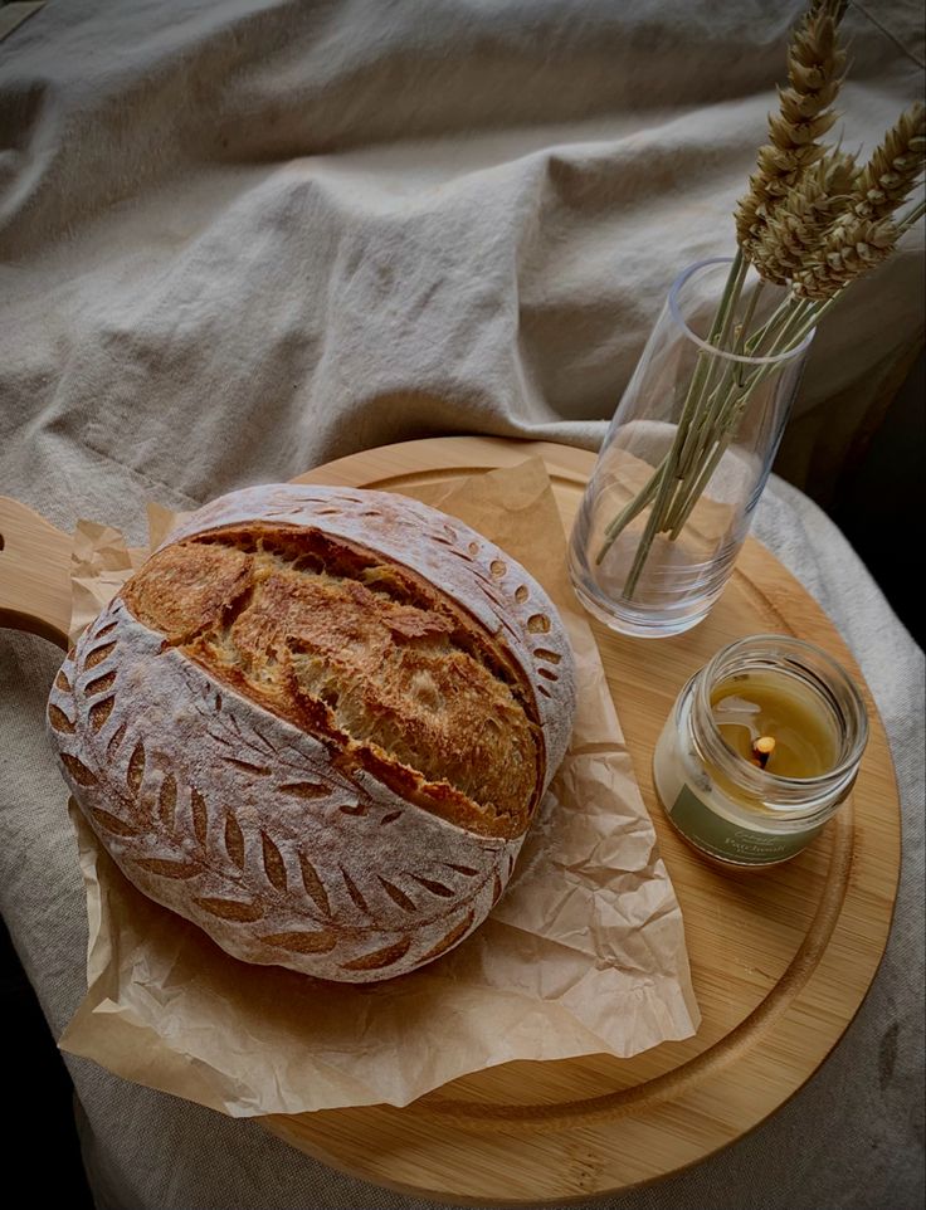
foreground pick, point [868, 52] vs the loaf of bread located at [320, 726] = The loaf of bread located at [320, 726].
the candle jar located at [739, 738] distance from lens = 62.8 centimetres.
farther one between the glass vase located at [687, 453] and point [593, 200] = Point [593, 200].
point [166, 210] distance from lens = 81.4 centimetres.
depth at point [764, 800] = 59.2 centimetres.
